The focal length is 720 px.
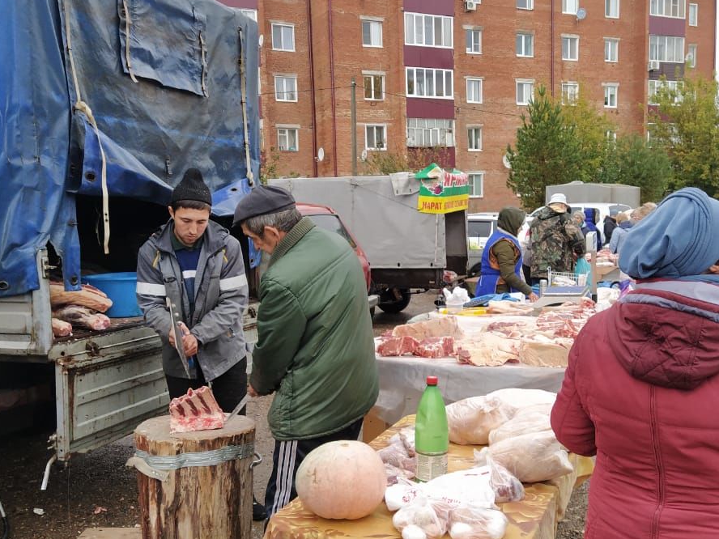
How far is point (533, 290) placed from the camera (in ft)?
24.7

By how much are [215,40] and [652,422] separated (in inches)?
198

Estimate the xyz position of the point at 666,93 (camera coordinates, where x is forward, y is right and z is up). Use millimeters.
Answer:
(39232, 16869, 9656)

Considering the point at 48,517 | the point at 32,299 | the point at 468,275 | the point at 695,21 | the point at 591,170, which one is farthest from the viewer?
the point at 695,21

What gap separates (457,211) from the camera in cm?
1358

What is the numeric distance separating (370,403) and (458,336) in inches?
60.4

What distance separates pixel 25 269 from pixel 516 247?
4.69 metres

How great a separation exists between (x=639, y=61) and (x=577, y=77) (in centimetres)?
448

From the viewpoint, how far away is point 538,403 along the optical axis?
3.24 metres

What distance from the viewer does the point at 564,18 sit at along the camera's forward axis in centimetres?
3977

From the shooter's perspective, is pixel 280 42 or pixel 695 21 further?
pixel 695 21

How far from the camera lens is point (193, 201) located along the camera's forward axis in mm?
4249

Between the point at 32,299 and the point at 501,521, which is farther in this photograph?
the point at 32,299

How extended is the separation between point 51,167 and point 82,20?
987mm

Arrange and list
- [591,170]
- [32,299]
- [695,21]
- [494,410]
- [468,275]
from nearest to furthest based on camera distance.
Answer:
[494,410] → [32,299] → [468,275] → [591,170] → [695,21]

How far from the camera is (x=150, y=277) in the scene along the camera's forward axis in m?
4.33

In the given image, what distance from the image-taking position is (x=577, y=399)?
2059mm

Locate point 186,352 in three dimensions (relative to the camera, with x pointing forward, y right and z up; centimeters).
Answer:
(421, -100, -48)

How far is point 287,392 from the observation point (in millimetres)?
3286

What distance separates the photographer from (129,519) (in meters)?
4.86

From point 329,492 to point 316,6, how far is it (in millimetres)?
35959

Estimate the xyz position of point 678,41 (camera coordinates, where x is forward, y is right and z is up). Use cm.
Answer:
(4254, 1898, 1352)

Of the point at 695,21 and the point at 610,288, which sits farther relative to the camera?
the point at 695,21
